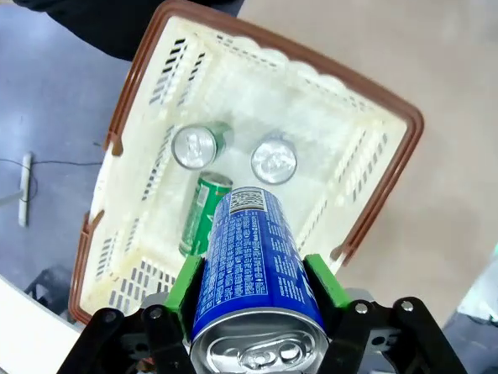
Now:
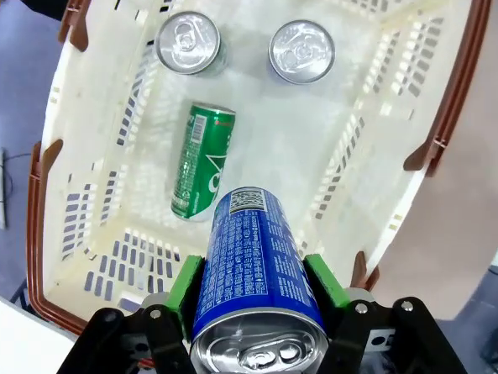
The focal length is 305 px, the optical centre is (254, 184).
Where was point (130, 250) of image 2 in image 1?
[144, 275]
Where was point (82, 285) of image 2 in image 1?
[107, 300]
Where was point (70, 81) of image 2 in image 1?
[111, 176]
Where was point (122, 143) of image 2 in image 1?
[145, 198]
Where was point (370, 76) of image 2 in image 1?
[341, 162]
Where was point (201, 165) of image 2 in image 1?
[203, 222]
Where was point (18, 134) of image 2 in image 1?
[47, 142]
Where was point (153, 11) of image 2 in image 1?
[171, 108]
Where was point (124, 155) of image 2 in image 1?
[146, 205]
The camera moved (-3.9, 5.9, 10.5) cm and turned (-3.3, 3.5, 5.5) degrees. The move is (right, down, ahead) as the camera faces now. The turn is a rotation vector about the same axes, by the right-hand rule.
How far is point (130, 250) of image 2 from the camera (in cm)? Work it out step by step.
Match in image 1: (144, 275)
Lens distortion: too large to triangulate
Depth by eye: about 34.7 cm
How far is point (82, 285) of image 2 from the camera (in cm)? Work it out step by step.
Match in image 1: (107, 300)
Lens distortion: too large to triangulate
Depth by eye: about 25.7 cm
